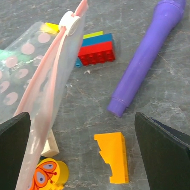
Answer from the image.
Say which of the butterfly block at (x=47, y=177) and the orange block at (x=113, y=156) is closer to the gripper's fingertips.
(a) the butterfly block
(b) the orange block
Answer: b
